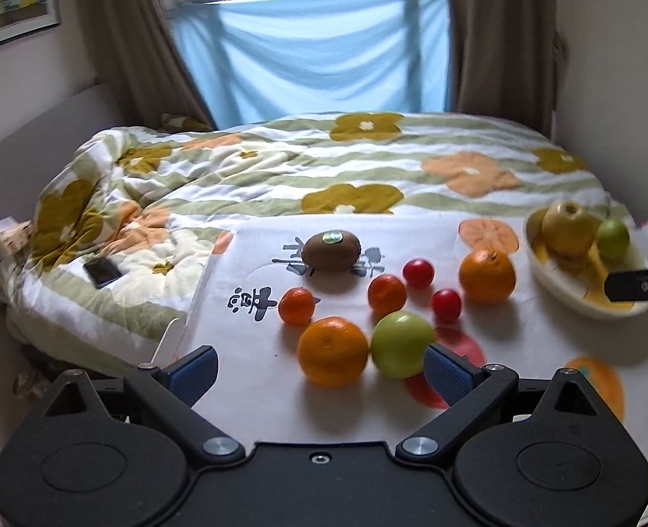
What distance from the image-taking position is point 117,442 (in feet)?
0.178

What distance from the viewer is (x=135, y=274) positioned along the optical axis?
0.715 m

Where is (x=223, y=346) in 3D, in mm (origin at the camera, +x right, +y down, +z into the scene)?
(-99, 81, 317)

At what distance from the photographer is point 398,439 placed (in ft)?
0.764

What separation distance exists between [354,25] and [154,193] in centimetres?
116.7

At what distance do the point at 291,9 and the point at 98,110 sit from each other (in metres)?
1.022

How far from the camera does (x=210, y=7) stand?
122.7cm

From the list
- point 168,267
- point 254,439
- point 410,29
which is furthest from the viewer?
point 410,29

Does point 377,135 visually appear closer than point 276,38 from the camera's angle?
Yes

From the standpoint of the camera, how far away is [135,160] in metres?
1.105

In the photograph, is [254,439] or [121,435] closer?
[121,435]

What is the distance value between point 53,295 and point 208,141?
787 mm

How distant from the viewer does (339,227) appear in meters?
0.450

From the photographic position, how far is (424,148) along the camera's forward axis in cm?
103.1

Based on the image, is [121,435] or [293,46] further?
[293,46]

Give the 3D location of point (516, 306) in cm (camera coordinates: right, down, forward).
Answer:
(20.3, 4.4, 31.5)

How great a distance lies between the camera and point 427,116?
3.935 ft

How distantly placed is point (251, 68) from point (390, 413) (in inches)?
65.92

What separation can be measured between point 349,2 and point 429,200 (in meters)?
1.141

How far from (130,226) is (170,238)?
0.170 meters

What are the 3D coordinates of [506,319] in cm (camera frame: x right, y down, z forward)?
(18.4, 5.6, 30.4)

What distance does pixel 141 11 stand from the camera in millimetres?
1085

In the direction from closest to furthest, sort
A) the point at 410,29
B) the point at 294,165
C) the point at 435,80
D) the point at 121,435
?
the point at 121,435, the point at 294,165, the point at 410,29, the point at 435,80
